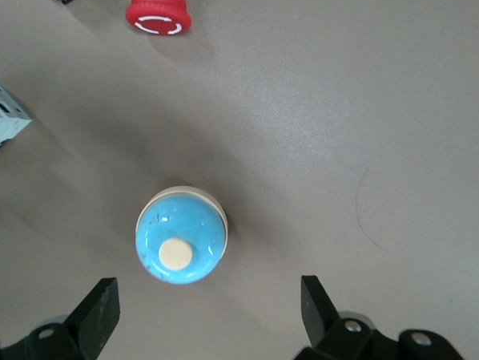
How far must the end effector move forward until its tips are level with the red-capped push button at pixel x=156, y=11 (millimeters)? 23
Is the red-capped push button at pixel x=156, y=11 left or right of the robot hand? left
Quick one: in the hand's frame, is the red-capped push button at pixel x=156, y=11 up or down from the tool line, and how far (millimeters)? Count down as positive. -145
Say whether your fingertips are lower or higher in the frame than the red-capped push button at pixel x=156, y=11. lower
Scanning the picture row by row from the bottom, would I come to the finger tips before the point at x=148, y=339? no
